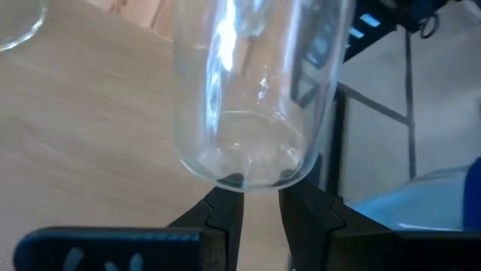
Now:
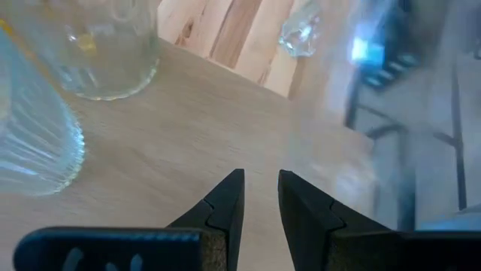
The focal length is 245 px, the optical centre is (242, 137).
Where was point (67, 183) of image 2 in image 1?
out of view
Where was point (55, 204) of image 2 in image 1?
out of view
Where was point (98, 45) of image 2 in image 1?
out of view
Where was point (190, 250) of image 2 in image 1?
on the gripper
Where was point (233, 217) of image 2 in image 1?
on the gripper
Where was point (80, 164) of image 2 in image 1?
out of view
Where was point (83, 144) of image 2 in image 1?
out of view
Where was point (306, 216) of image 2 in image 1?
on the gripper
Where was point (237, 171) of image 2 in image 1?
on the gripper
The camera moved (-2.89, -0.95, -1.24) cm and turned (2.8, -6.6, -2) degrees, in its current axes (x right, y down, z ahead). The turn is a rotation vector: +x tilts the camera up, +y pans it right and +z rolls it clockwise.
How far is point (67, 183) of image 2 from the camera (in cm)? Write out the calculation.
Same point in image 1: out of view, so can't triangulate
Depth by eye ≈ 12.2 cm
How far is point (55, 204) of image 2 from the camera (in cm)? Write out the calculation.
Same point in image 1: out of view, so can't triangulate
Depth by eye ≈ 11.8 cm
